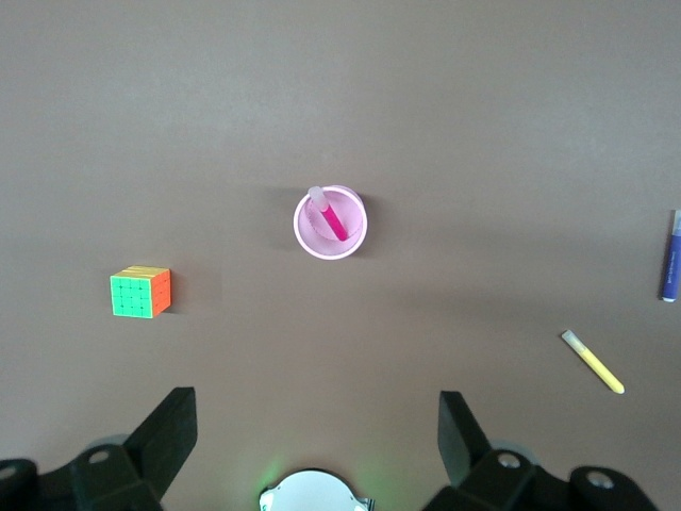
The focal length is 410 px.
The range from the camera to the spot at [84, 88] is fifty-eight centimetres.
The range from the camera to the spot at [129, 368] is sixty-eight centimetres.
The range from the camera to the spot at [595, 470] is ten centimetres.
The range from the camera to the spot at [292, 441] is sixty-nine centimetres.
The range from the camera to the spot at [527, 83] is fifty-four centimetres.
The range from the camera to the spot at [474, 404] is sixty-five centimetres.
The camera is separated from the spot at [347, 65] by fifty-five centimetres.
